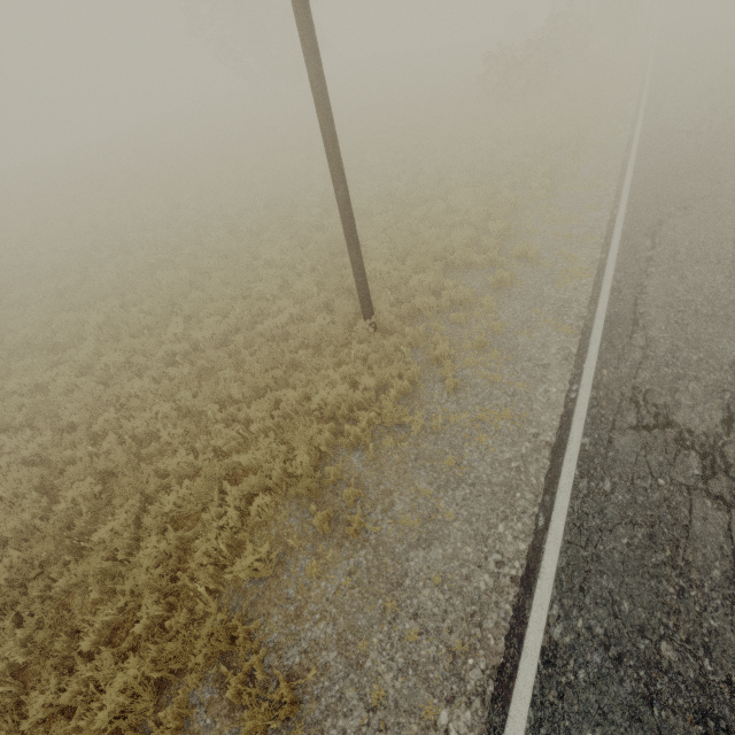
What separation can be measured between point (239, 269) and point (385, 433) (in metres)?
8.21

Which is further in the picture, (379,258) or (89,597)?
(379,258)

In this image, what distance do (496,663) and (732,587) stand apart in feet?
9.11

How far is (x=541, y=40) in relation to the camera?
20766 millimetres

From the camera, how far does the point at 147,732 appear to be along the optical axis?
432cm

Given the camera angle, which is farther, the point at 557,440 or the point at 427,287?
the point at 427,287

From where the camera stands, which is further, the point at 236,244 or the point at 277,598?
the point at 236,244

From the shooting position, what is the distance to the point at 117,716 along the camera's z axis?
4242mm

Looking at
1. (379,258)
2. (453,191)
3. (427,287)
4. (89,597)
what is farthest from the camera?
(453,191)

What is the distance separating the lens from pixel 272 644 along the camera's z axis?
468 cm

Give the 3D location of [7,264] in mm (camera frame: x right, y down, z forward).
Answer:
(-15415, -4401, 15734)

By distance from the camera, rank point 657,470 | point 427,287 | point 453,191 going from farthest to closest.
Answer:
1. point 453,191
2. point 427,287
3. point 657,470

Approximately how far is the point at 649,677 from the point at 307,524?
14.3ft

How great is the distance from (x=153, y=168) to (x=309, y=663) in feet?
94.5

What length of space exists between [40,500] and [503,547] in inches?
325

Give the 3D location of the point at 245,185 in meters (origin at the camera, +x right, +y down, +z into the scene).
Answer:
(-6.17, -9.18, 18.53)

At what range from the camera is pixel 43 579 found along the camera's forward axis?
5.84 m

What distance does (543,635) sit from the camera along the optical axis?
4172 mm

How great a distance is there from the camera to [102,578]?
18.4 feet

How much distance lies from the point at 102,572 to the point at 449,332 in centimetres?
762
